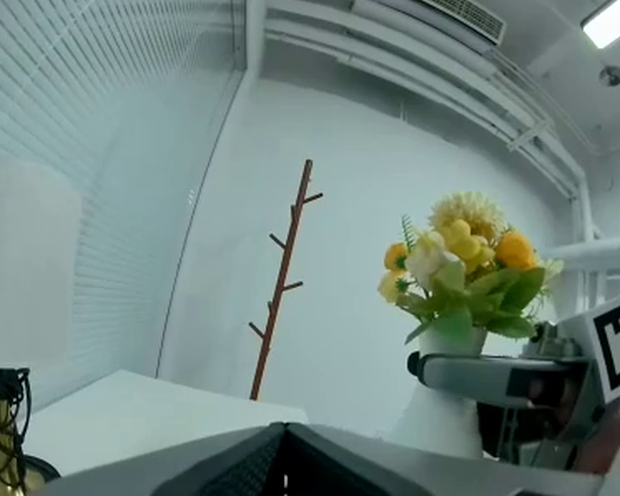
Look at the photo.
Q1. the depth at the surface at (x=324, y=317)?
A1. 4.9 ft

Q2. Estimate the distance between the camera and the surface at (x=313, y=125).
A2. 5.8 ft

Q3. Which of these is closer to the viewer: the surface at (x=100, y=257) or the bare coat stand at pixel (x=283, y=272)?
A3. the surface at (x=100, y=257)

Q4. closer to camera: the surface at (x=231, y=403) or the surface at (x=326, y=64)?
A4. the surface at (x=231, y=403)

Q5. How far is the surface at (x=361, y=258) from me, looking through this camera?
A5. 5.3 ft

